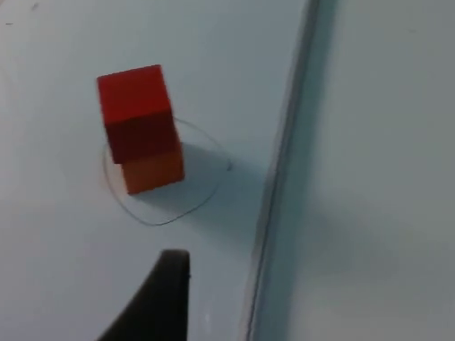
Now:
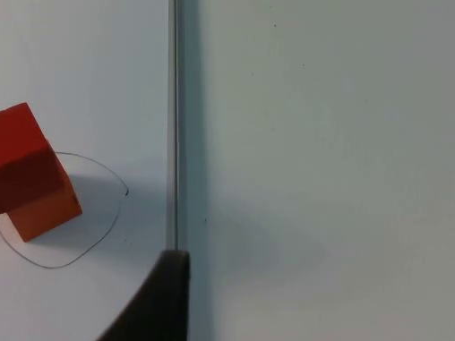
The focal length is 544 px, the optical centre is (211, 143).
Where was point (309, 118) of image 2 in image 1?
[429, 135]
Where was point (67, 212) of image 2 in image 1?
[172, 175]
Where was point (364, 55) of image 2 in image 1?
out of view
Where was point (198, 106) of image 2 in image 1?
[315, 101]
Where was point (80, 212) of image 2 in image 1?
[183, 178]
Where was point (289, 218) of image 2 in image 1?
[386, 231]
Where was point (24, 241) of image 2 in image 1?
[129, 194]
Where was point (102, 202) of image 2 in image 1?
[205, 173]
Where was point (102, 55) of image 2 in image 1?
[232, 34]
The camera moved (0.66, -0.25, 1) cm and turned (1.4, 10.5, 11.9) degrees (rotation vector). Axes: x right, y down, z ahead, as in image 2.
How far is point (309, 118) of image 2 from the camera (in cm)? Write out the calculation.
In image 1: (429, 135)
Lens distortion: small
Corrected for the turn = (429, 135) rotated by (-1.4, -10.5, -11.9) degrees = (316, 116)
Parallax in x = 316 - 309 = 7 px, too small to triangulate
Estimated depth: about 50.4 cm
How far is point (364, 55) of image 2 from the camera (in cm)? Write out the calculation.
In image 1: out of view, so can't triangulate
Estimated depth: about 55.3 cm
